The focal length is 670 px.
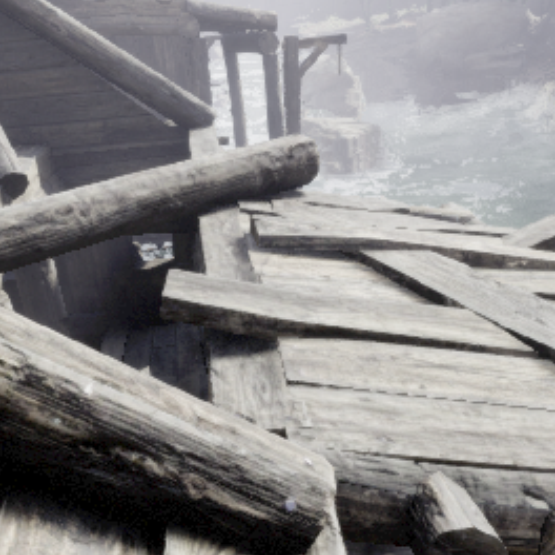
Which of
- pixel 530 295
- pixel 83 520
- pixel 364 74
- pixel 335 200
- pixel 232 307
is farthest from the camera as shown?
pixel 364 74

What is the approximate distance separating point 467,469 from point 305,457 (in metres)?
0.84

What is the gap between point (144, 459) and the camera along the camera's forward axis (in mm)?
1769

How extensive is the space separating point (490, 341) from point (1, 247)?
323 centimetres

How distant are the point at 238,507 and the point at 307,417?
0.87 meters

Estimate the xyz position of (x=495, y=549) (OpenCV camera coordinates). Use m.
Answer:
(0.75, 0.94, 2.26)

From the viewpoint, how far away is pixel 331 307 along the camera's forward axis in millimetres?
3675

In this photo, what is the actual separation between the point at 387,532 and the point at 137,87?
8.96 meters

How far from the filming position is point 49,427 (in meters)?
1.69

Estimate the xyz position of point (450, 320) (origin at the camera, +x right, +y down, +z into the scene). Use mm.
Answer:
(914, 268, 3792)

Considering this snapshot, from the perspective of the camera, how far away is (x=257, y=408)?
9.00 feet

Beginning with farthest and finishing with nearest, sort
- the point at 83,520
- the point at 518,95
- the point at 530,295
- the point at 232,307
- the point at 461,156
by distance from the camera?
the point at 518,95, the point at 461,156, the point at 530,295, the point at 232,307, the point at 83,520

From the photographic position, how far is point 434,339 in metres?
3.53

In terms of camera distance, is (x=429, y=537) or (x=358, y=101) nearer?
(x=429, y=537)

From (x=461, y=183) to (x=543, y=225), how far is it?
23.7 metres

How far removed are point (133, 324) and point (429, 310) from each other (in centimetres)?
875

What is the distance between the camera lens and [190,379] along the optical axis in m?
9.81

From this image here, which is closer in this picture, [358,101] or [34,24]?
[34,24]

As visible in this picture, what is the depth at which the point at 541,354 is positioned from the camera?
360 cm

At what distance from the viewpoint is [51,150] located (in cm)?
1048

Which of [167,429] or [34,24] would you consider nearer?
[167,429]

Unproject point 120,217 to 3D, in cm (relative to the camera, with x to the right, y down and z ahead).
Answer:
(-121, -42, 527)

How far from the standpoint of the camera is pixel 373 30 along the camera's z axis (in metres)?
70.0
